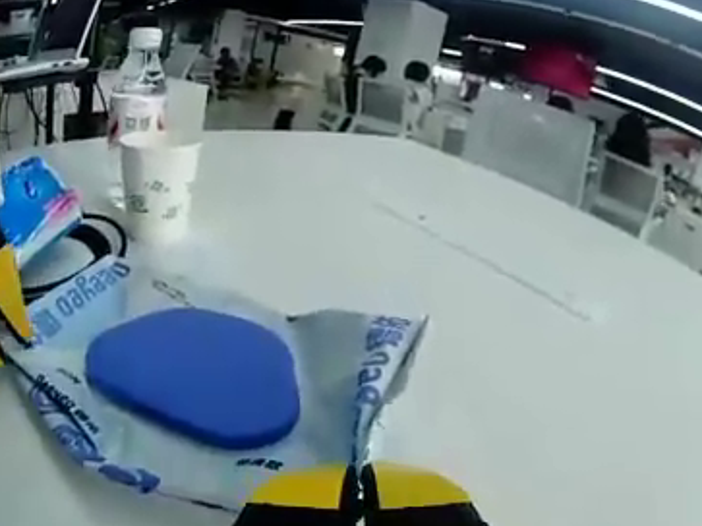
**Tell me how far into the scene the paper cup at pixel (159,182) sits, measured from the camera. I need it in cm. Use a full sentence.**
Relative to the camera, the paper cup at pixel (159,182) sits at a depth of 28.3 cm.

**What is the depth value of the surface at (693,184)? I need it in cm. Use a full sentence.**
The estimated depth of the surface at (693,184) from the camera is 335.5 cm.

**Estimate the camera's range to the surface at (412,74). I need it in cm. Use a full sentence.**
The surface at (412,74) has a depth from the camera of 328.0 cm.

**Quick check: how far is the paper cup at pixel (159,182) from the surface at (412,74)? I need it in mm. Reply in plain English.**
Straight-line distance, the paper cup at pixel (159,182) to the surface at (412,74): 3456 mm.

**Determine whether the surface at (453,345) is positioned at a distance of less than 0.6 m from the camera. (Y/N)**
Y.

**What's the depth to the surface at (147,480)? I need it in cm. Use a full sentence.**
The surface at (147,480) has a depth from the camera of 13.1 cm.

